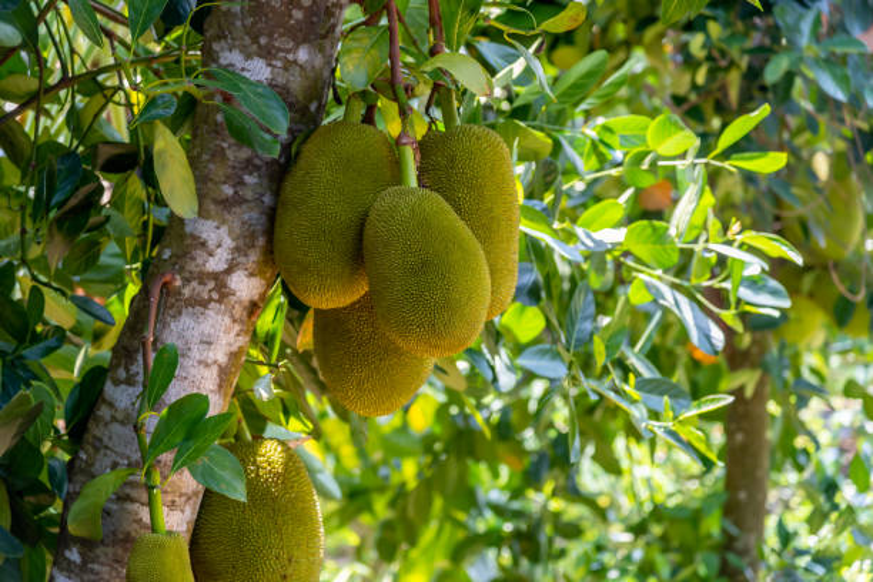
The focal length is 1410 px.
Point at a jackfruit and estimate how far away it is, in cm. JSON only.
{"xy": [478, 197], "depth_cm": 257.3}
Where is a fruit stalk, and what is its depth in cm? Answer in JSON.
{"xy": [143, 407], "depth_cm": 235.4}
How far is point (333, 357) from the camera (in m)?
2.619
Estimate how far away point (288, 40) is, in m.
2.539
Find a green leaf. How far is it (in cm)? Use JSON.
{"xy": [174, 173], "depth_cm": 242.0}
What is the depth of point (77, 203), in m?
2.689
